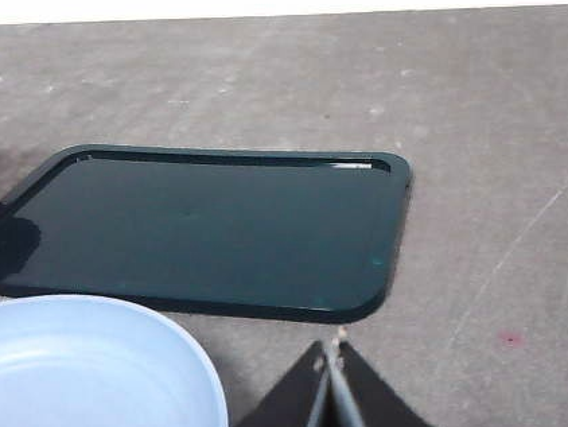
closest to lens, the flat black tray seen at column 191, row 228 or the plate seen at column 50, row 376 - The plate
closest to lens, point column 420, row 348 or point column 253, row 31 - Point column 420, row 348
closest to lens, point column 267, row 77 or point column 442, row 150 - Point column 442, row 150
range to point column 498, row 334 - 274 mm
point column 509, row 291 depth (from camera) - 297 mm
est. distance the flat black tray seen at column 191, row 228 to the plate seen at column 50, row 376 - 117 mm
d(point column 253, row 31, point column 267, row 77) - 147 mm
